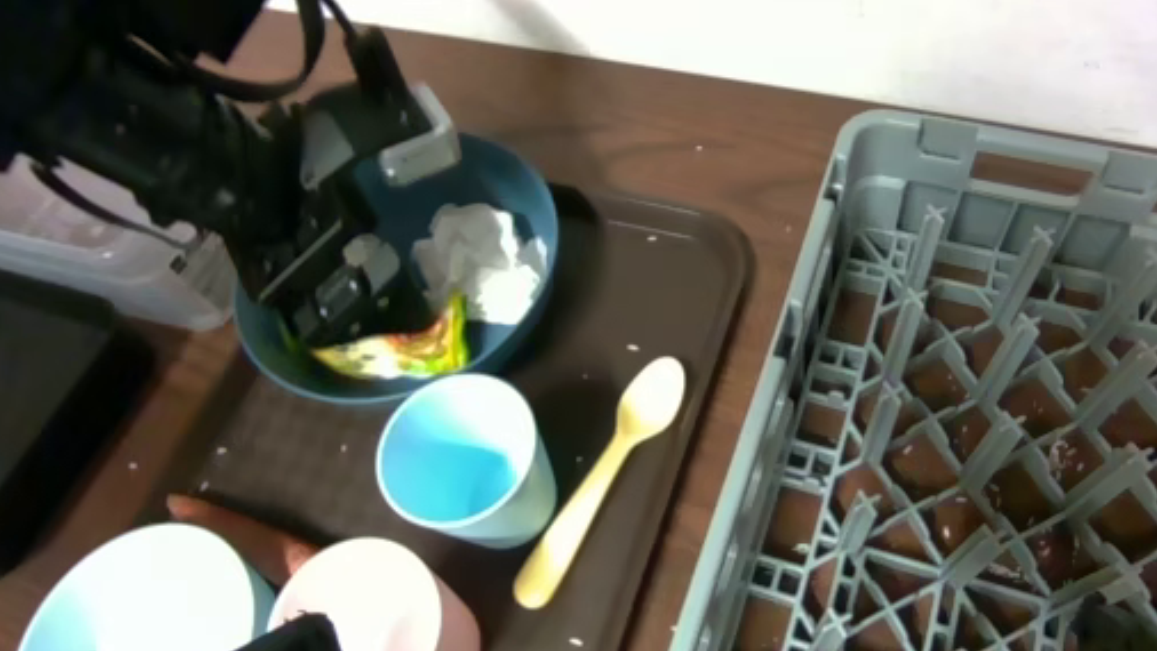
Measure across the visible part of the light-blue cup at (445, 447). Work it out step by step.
Physical size ≈ 8.5 cm
Edge pixels: (384, 427), (554, 483)
Apparent size = √((554 - 384)² + (483 - 427)²) = 179 px
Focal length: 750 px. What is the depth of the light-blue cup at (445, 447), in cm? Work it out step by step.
Distance from the camera = focal length × physical size / apparent size = 750 × 8.5 / 179 = 35.6 cm
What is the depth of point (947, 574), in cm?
36.9
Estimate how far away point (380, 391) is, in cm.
44.7
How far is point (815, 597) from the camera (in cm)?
37.8
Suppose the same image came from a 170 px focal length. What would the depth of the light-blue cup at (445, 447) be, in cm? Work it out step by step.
Distance from the camera = focal length × physical size / apparent size = 170 × 8.5 / 179 = 8.1 cm
